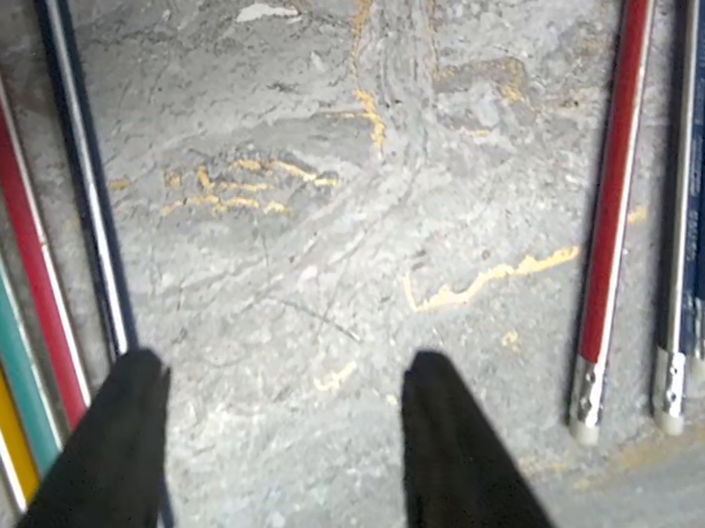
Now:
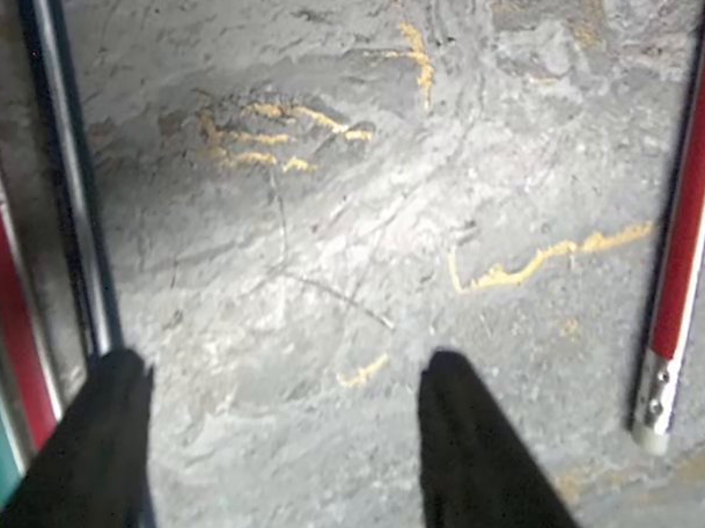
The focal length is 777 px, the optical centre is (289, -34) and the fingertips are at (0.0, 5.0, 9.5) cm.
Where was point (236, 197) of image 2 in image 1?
[227, 236]
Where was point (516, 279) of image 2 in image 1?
[462, 298]
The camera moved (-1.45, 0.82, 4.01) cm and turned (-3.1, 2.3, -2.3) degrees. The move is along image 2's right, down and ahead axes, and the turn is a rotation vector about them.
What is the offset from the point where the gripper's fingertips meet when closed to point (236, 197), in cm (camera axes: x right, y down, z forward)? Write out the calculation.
Same point in image 1: (227, 236)
Lens distortion: small
Corrected for the turn = (227, 236) rotated by (3.1, -2.3, 2.3) degrees = (187, 187)
Shift in x = 187 - 236 = -49 px
Pixels from centre = 187 - 289 = -102 px
Depth = (focal length * move right - pixels from centre * move ahead) / shift = (777 * (-1.45) - (-102) * 4.01) / (-49) = (-1126.65 - (-409.02)) / (-49) = -717.63 / (-49) = 14.6 cm
Right of the camera: about -1.0 cm
Down from the camera: about 4.1 cm
From the fingertips = (right, down, depth) - fingertips = (-1.0, 4.1, 14.6) - (0.0, 5.0, 9.5) = (-1.0, -0.9, 5.1) cm
Between the fingers? no
